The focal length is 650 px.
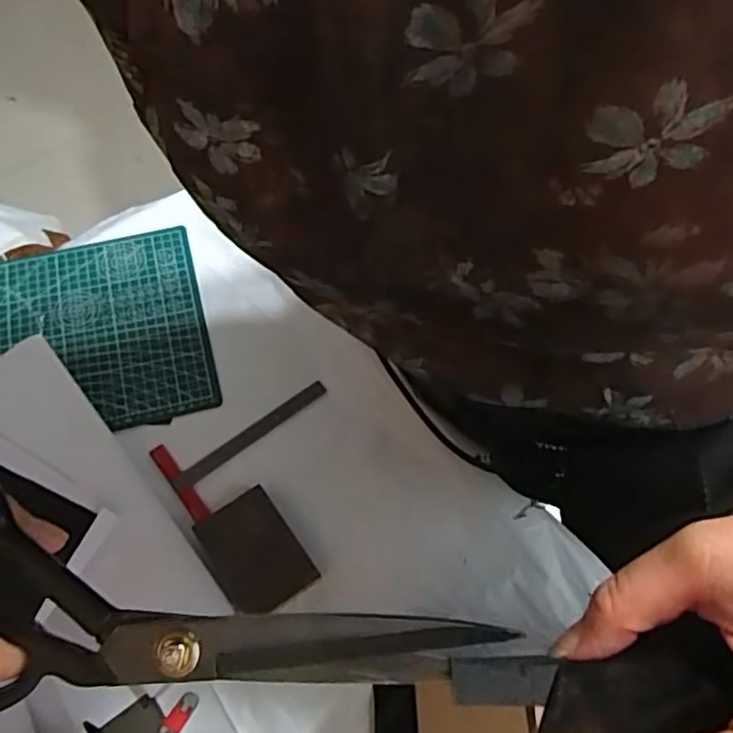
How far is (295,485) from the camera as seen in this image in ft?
1.968

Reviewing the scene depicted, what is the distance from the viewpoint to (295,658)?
221 millimetres

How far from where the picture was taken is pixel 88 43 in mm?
1721

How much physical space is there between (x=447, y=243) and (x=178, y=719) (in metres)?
0.458

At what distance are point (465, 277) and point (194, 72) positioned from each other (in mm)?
124

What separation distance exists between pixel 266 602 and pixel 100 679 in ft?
1.031

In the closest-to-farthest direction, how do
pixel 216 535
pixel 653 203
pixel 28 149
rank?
pixel 653 203 < pixel 216 535 < pixel 28 149

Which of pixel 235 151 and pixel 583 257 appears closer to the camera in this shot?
pixel 583 257

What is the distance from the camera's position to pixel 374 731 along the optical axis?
0.520 m

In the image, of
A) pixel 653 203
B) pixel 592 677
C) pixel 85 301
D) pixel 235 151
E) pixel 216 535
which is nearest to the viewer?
pixel 653 203

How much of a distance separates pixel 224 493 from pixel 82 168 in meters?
1.465

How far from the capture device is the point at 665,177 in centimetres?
18.2

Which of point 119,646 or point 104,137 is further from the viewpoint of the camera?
point 104,137

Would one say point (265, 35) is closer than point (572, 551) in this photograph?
Yes

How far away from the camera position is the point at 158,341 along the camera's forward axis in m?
0.651

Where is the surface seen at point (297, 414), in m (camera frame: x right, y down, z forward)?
(-0.066, 0.046, 0.626)

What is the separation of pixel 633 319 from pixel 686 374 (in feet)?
0.502

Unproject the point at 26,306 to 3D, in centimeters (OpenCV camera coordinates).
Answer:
(-34.4, -6.1, 65.7)

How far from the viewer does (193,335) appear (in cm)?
65.5

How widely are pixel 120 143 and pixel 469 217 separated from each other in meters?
1.809

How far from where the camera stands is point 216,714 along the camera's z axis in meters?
0.515

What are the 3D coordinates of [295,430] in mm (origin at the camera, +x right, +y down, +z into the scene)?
(-67, 61, 620)

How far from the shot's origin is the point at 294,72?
0.211 m
